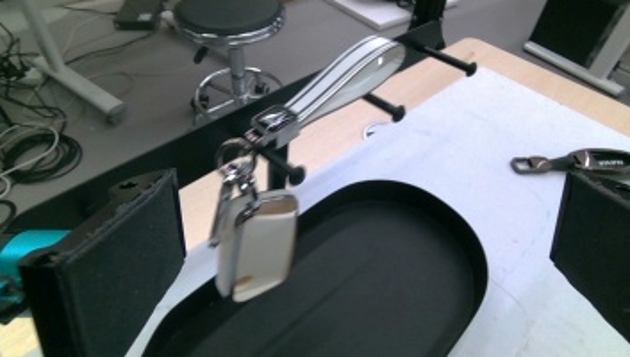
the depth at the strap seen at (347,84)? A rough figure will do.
About 18 centimeters.
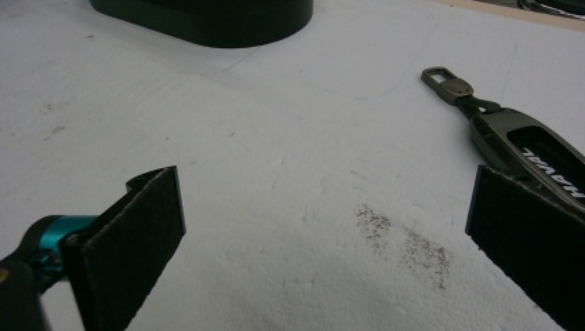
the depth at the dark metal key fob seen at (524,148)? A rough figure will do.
About 17 centimeters.
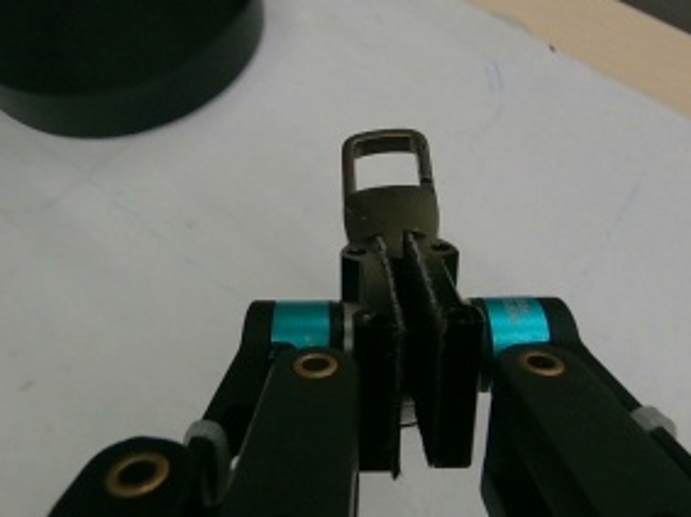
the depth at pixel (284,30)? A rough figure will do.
About 28 centimeters.
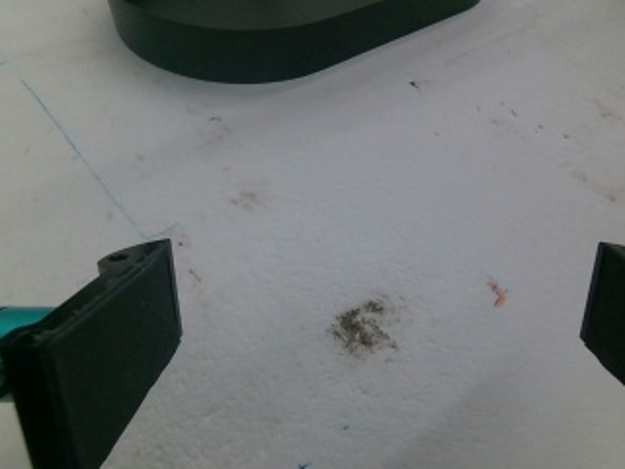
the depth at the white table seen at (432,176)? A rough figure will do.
About 20 centimeters.
